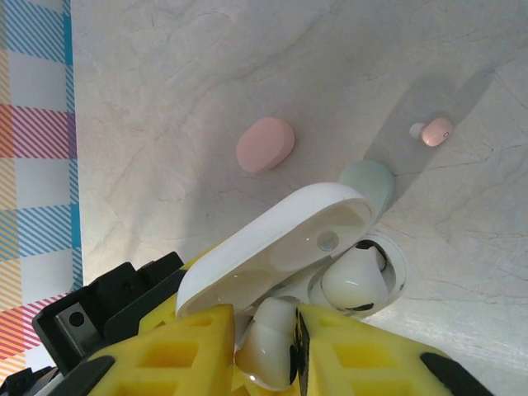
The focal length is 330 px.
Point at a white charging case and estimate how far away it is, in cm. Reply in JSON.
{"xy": [318, 222], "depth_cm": 7.8}
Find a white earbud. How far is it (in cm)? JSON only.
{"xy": [265, 355], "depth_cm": 8.6}
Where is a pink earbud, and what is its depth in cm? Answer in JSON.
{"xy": [433, 134], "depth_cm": 22.9}
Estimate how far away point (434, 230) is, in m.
0.244
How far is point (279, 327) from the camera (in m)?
0.088
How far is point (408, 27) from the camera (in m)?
0.243
